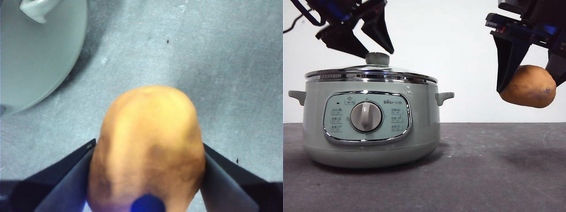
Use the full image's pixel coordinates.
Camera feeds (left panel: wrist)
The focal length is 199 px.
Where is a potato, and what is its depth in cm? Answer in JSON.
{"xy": [148, 146], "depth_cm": 8.2}
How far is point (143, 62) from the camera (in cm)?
25.8
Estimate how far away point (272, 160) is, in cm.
22.6
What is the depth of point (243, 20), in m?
0.243
